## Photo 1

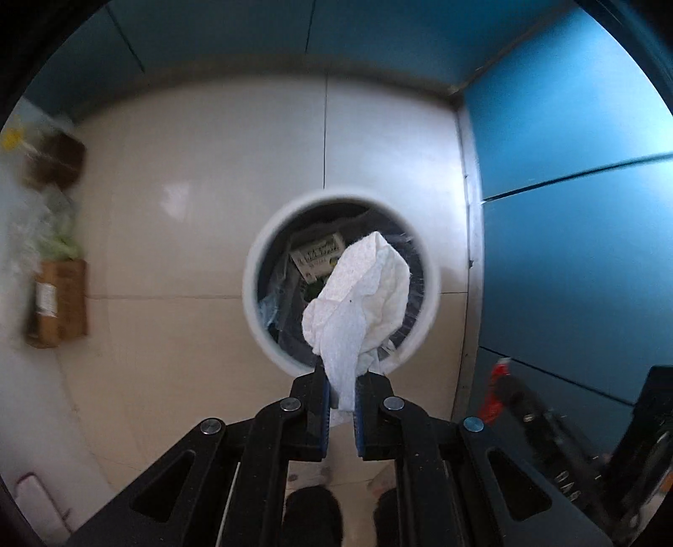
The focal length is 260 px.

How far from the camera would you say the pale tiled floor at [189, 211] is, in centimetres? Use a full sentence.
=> The distance from the camera to the pale tiled floor at [189, 211] is 49.1 cm.
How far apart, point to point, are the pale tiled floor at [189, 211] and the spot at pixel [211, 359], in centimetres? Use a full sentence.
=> From the pale tiled floor at [189, 211] to the spot at pixel [211, 359] it is 34.3 cm.
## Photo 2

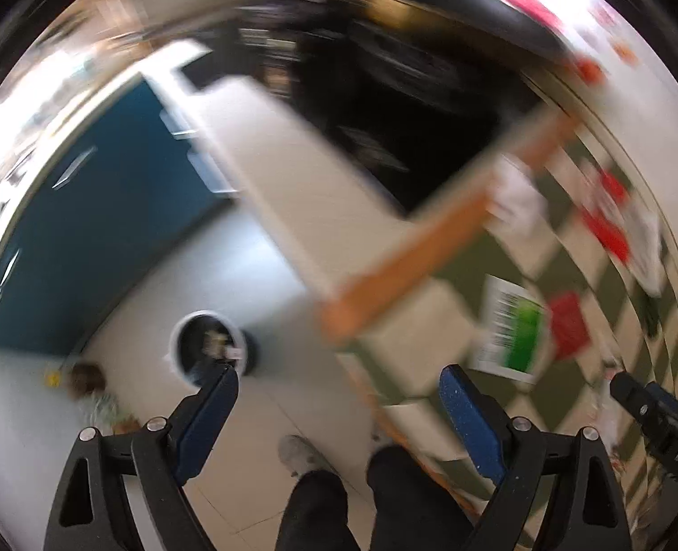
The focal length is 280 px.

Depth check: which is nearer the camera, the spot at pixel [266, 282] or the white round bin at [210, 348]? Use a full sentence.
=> The spot at pixel [266, 282] and the white round bin at [210, 348] differ in depth, and the closer of them is the white round bin at [210, 348].
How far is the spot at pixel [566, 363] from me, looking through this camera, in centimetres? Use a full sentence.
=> From the lens, the spot at pixel [566, 363] is about 20.1 cm away.
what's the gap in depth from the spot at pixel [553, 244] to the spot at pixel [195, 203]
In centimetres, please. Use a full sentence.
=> The distance from the camera to the spot at pixel [195, 203] minus the distance to the spot at pixel [553, 244] comes out to 72.2 cm.
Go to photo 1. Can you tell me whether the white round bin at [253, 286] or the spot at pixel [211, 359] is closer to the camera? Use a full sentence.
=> Between the white round bin at [253, 286] and the spot at pixel [211, 359], the one more in the foreground is the white round bin at [253, 286].
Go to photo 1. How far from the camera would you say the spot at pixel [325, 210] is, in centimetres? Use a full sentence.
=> The spot at pixel [325, 210] is at a depth of 32.6 cm.
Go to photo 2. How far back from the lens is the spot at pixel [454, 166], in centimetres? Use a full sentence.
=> The scene depth at the spot at pixel [454, 166] is 26.7 cm.
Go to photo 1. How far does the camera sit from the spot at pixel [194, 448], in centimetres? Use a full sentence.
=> The range from the camera to the spot at pixel [194, 448] is 5.1 cm.
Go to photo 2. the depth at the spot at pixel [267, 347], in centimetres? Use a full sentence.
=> The camera sees the spot at pixel [267, 347] at a depth of 95.5 cm.
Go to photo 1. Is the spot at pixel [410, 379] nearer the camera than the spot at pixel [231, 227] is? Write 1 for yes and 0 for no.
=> 0
